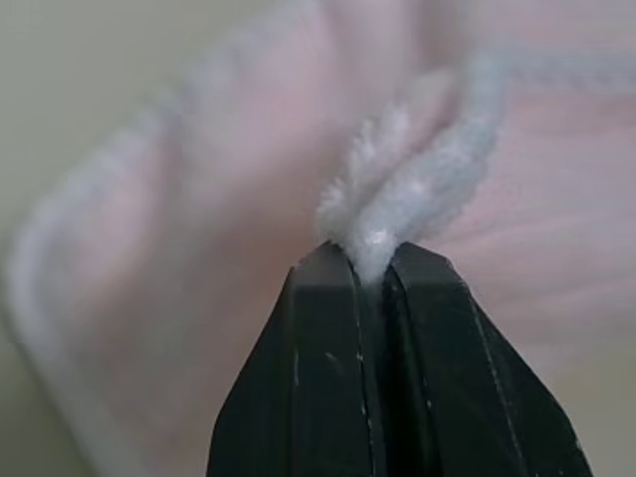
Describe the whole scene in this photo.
A black two-jawed gripper pinches the fuzzy white edge of a pale pink cloth. The rest of the cloth spreads out behind it, looking blurry, over a plain beige-grey surface.

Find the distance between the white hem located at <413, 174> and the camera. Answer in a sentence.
The white hem located at <413, 174> sits about 102 millimetres away.

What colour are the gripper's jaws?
The gripper's jaws are black.

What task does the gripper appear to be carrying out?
It seems to be picking up or handling a piece of cloth by its edge.

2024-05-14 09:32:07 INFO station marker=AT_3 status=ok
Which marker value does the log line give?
AT_3

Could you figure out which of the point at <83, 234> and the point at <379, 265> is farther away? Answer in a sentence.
The point at <83, 234> sits farther back.

